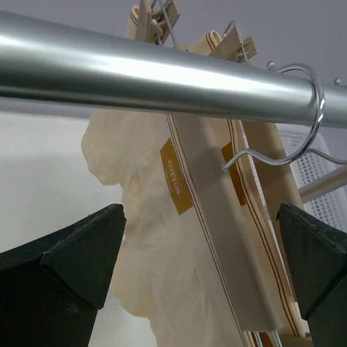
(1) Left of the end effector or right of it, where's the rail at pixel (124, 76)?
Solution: Left.
